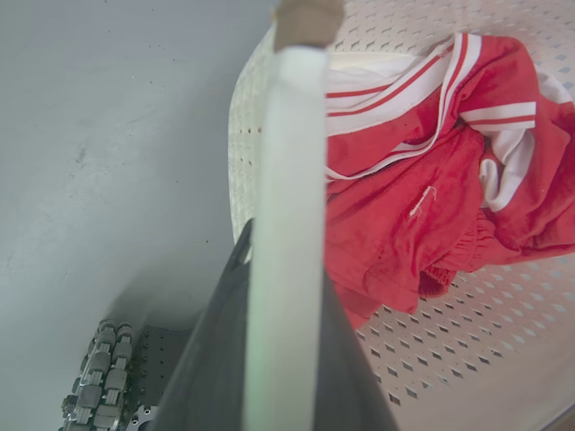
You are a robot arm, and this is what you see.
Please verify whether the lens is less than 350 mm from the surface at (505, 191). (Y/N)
Y
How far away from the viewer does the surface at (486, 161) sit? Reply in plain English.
Roughly 218 mm from the viewpoint.
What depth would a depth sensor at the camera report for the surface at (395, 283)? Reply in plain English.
217 mm from the camera.
